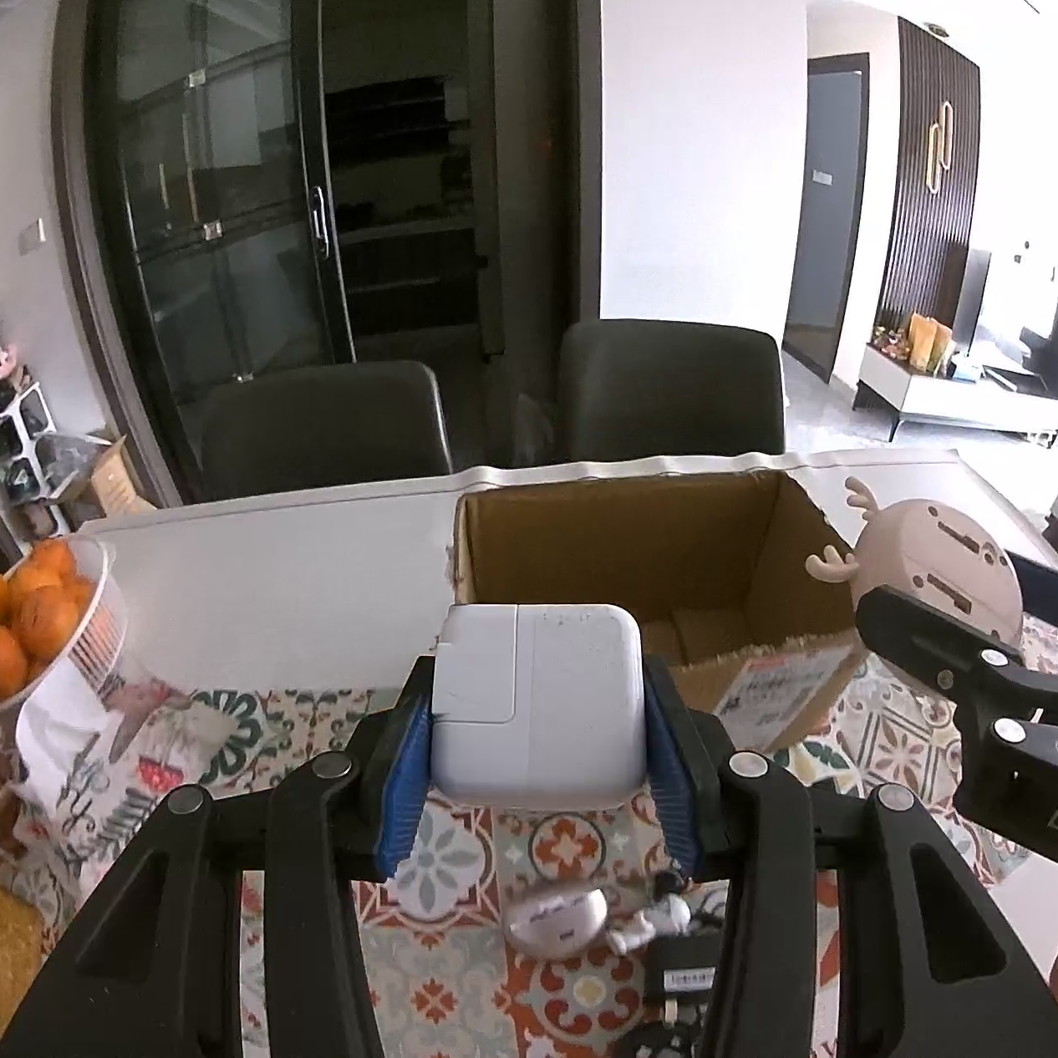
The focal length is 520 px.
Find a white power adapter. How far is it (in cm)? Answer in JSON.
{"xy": [536, 705], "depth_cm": 9.7}
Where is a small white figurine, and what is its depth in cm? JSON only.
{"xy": [652, 925], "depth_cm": 22.7}
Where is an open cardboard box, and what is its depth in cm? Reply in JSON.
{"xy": [652, 557], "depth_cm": 36.8}
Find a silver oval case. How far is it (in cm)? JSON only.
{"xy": [556, 933], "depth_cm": 22.5}
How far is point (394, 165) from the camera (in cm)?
235.4
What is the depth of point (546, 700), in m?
0.097
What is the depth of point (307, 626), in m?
0.435
